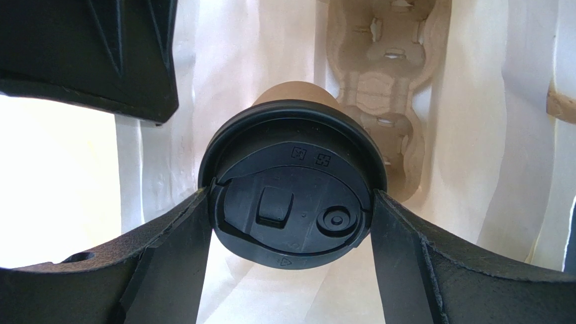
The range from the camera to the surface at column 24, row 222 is 53.1 cm.
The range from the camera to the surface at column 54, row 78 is 7.4 cm.
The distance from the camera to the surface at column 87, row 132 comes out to 51.4 cm.
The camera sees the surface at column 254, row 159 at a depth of 13.1 cm.
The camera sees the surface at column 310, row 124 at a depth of 13.9 cm.
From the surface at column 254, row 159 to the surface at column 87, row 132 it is 49.0 cm.
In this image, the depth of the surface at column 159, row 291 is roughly 8.8 cm.
